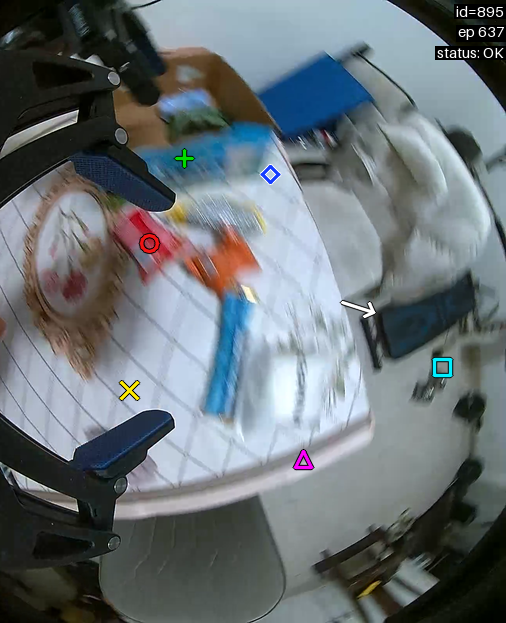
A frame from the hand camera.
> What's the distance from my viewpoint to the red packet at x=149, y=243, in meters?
0.283 metres
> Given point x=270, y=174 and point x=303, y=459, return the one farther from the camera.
point x=270, y=174
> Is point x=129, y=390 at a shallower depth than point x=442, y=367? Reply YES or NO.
YES
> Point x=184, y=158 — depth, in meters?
0.253 metres
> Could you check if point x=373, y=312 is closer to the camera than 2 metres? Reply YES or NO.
YES
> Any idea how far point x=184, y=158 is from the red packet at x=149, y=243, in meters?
0.120 metres
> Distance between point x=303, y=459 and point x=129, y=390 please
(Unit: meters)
0.264 metres
